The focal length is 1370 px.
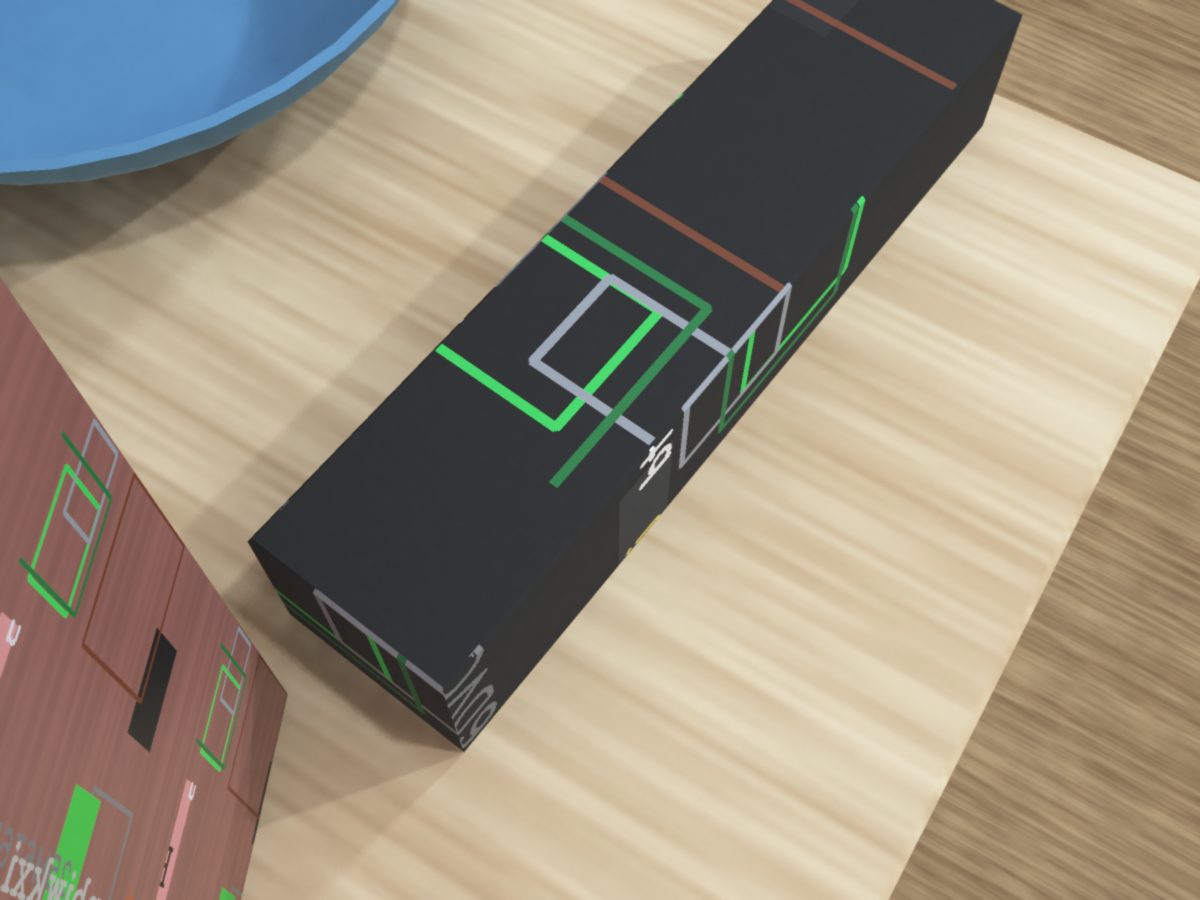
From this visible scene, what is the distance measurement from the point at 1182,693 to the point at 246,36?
1113 mm

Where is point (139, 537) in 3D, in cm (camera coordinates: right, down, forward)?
(-6.2, 1.2, 18.4)

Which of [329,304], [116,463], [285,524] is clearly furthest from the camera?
[329,304]

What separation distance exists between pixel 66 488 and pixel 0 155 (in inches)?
7.21

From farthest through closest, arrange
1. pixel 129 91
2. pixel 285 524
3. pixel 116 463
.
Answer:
pixel 129 91
pixel 285 524
pixel 116 463

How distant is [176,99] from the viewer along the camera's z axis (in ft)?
1.08

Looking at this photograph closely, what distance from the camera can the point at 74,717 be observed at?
0.554 ft

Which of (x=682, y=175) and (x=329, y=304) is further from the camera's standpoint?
(x=329, y=304)

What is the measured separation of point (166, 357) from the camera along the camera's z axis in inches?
11.89

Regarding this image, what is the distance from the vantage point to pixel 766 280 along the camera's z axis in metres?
0.27

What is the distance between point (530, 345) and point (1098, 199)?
14.9 cm

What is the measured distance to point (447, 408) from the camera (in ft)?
0.83

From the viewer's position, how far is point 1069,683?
1222 mm

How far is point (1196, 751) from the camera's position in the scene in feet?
3.91

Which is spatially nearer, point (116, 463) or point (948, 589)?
point (116, 463)

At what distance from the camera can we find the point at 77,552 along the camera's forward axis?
0.17 meters

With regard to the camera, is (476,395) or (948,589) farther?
(948,589)

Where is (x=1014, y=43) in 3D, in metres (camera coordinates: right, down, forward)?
(0.478, -0.468, 1.575)

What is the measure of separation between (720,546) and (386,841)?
8.7 cm

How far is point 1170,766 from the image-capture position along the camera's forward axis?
1.19 metres

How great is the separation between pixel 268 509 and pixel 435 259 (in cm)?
7.0

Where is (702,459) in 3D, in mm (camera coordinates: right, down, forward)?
(21, 2, 285)

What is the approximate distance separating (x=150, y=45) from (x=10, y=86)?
0.04m
